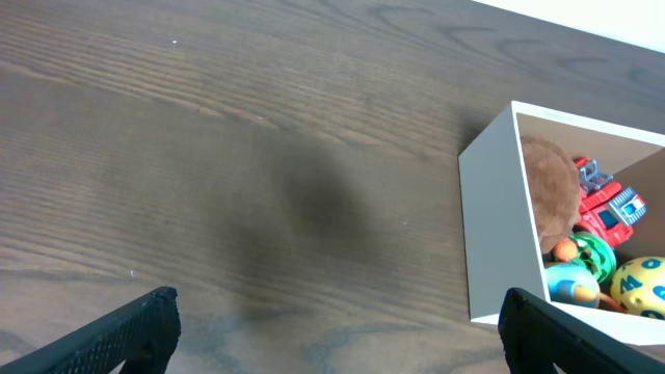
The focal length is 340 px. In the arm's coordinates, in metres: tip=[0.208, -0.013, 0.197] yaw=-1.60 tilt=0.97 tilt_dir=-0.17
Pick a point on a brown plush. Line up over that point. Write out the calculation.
Brown plush: pixel (553, 178)
Spot straight below the gripper: (281, 347)
Offset right in the image ≈ 0.227 m
Offset up in the image ≈ 0.138 m
Image right, in the arm's axes = (cos(yaw), sin(yaw)) = (cos(-1.60), sin(-1.60)) = (-0.029, -1.000)
Image up, in the arm's axes = (-sin(yaw), cos(yaw)) = (1.000, -0.029)
Move = offset right × image right + offset up × image up = 0.227 × (-0.029, -1.000) + 0.138 × (1.000, -0.029) = (0.131, -0.231) m
Target = tip + move = (0.208, -0.013) + (0.131, -0.231) = (0.339, -0.244) m
Length of the move = √(0.131² + (-0.231)²) = 0.266 m
Lined up before the move (within 0.02 m)? 0.266 ≥ 0.02, so no
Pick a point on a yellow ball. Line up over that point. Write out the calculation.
Yellow ball: pixel (638, 279)
Spot straight below the gripper: (281, 347)
Offset right in the image ≈ 0.293 m
Offset up in the image ≈ 0.053 m
Image right, in the arm's axes = (cos(yaw), sin(yaw)) = (cos(-1.60), sin(-1.60)) = (-0.029, -1.000)
Image up, in the arm's axes = (-sin(yaw), cos(yaw)) = (1.000, -0.029)
Move = offset right × image right + offset up × image up = 0.293 × (-0.029, -1.000) + 0.053 × (1.000, -0.029) = (0.045, -0.295) m
Target = tip + move = (0.208, -0.013) + (0.045, -0.295) = (0.253, -0.308) m
Length of the move = √(0.045² + (-0.295)²) = 0.298 m
Lined up before the move (within 0.02 m)? 0.298 ≥ 0.02, so no
